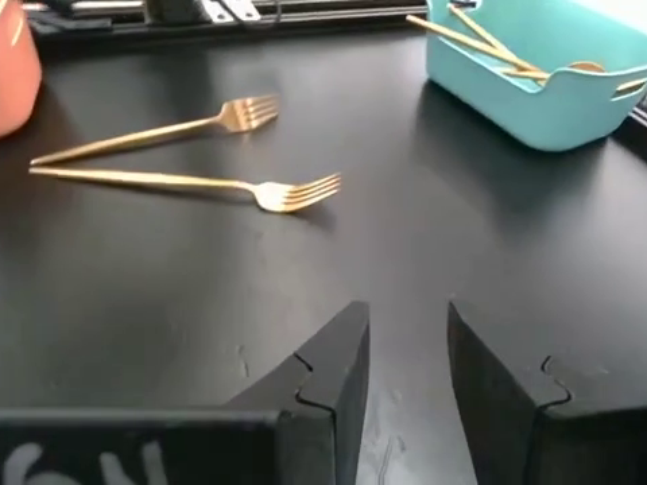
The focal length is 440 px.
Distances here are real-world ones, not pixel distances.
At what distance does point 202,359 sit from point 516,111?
1.022 feet

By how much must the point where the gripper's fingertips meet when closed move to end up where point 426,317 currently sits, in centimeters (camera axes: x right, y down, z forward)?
(3.8, 2.4, 14.1)

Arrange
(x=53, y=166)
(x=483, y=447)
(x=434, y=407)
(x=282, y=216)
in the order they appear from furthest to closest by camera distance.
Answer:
1. (x=53, y=166)
2. (x=282, y=216)
3. (x=434, y=407)
4. (x=483, y=447)

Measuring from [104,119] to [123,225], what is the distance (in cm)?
13.5

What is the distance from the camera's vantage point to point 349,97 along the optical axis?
0.423m

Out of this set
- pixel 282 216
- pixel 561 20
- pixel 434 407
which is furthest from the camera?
pixel 561 20

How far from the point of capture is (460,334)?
90 millimetres

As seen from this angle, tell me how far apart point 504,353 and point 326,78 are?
42.2cm

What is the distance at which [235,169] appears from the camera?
0.341 m

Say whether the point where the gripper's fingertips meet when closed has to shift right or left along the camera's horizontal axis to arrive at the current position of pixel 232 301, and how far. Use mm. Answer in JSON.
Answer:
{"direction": "left", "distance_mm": 73}

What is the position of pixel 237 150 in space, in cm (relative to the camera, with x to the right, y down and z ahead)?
(-6.7, -7.3, 35.7)

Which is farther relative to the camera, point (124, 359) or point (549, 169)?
point (549, 169)

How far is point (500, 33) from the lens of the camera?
1.534 ft

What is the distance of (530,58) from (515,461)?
0.502 meters

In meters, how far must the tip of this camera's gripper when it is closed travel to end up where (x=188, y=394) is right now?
0.148

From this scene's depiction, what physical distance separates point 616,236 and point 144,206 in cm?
33.5

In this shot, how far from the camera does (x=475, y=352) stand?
0.081 m

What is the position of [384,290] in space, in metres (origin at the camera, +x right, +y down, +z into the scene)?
(0.038, 0.029, 0.262)

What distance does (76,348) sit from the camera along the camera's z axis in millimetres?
233

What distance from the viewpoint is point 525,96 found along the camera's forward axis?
1.126ft

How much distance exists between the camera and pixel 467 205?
0.320 meters

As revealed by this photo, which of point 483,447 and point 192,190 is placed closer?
point 483,447

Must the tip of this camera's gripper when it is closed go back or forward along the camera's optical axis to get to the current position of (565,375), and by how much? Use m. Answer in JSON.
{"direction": "back", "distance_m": 0.043}

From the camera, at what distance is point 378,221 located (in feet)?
0.999

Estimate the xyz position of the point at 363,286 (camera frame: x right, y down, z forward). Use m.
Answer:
(0.025, 0.027, 0.264)

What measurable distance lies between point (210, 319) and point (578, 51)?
43.2 centimetres

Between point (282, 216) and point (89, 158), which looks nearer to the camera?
point (282, 216)
